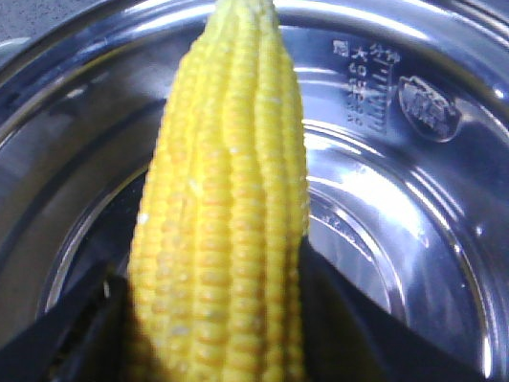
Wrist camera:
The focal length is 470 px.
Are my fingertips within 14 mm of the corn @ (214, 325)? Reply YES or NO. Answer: NO
